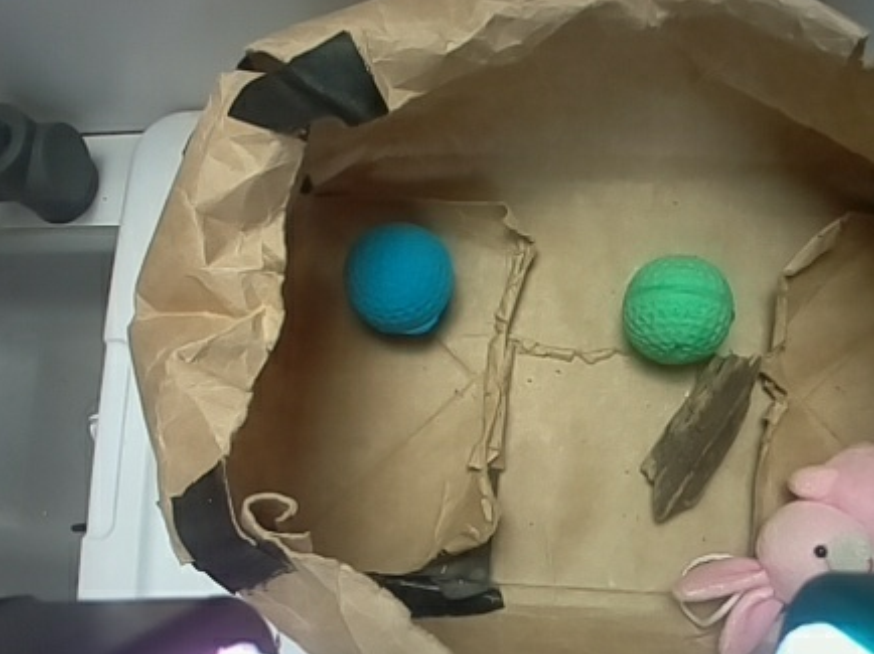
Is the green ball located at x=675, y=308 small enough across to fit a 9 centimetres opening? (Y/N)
Y
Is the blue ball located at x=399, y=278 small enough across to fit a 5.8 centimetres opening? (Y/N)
Y
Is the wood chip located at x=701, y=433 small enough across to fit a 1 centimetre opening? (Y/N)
N
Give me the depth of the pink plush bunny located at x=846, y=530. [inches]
About 8.7 inches.
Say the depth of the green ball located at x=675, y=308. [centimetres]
About 23.5 centimetres from the camera.
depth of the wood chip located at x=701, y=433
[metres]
The camera is 0.251 metres from the wood chip located at x=701, y=433.
